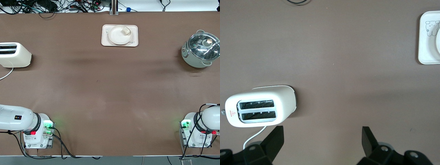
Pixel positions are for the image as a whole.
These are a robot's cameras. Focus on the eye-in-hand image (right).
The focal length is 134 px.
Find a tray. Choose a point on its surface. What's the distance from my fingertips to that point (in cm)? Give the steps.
Where the fingertips would meet: at (322, 134), depth ≈ 16.4 cm
Tray: at (426, 51), depth ≈ 58.1 cm
Forward = object depth - fingertip depth = 58.1 - 16.4 = 41.7 cm
Right of the fingertips ≈ 43.1 cm
Down from the fingertips ≈ -20.6 cm
Total distance = √(forward² + right² + down²) = √(41.7² + 43.1² + (-20.6)²) = 63.4 cm
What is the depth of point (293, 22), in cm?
59.3
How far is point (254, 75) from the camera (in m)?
0.625
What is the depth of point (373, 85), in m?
0.611
